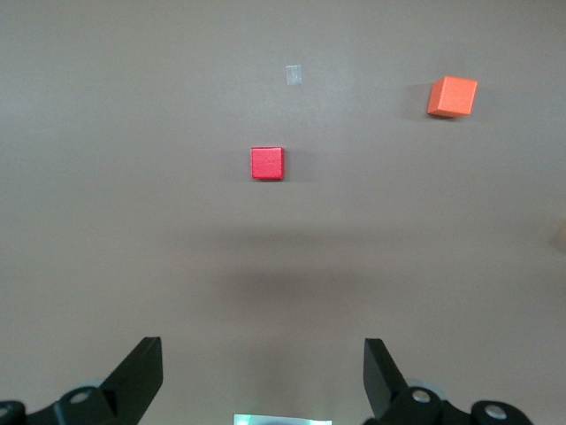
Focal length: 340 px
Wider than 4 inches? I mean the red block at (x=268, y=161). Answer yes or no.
No
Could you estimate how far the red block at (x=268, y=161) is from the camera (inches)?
Around 21.1 inches
